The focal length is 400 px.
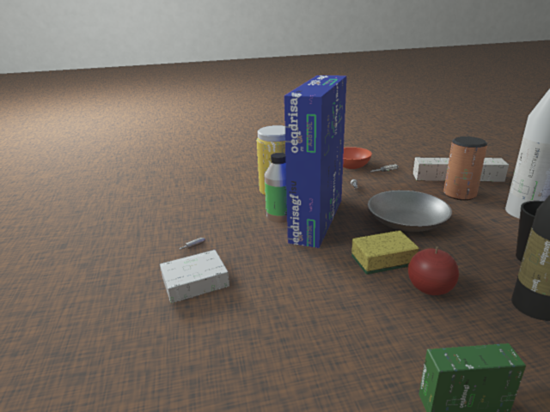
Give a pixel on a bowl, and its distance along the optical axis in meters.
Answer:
(356,154), 1.062 meters

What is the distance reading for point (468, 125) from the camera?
1.342 metres

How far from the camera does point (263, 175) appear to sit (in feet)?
2.832

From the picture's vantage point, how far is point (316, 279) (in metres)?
0.609

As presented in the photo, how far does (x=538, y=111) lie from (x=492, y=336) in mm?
424

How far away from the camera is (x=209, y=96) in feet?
6.510

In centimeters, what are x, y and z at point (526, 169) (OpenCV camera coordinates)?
(45.9, -6.7, 72.2)

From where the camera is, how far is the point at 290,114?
600mm

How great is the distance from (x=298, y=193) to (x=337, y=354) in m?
0.271

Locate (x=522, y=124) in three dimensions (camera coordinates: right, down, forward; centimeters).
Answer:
(83.0, -27.3, 132.8)

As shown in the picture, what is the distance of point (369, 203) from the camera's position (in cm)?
76.5

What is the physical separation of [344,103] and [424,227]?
10.75 inches

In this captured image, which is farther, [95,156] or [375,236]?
[95,156]

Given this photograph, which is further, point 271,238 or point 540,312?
point 271,238

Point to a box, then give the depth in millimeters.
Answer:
[471,378], 374 millimeters

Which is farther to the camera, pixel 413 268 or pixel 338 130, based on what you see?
pixel 338 130

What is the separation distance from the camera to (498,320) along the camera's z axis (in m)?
0.516

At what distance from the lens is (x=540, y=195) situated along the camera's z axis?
2.368ft

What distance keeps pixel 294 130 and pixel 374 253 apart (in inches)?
8.86
